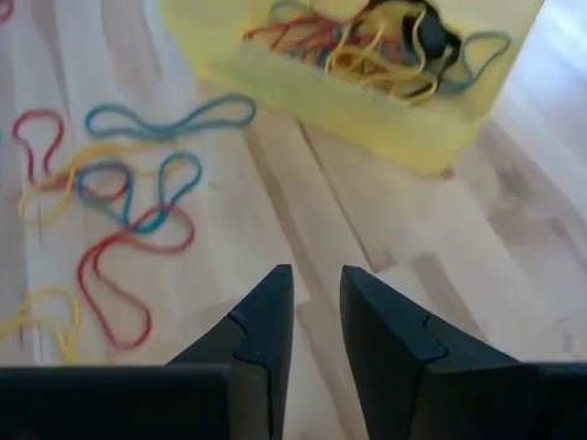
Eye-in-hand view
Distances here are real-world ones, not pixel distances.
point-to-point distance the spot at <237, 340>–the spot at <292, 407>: 0.185 m
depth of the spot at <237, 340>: 0.065 m
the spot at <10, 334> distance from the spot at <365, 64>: 0.322 m
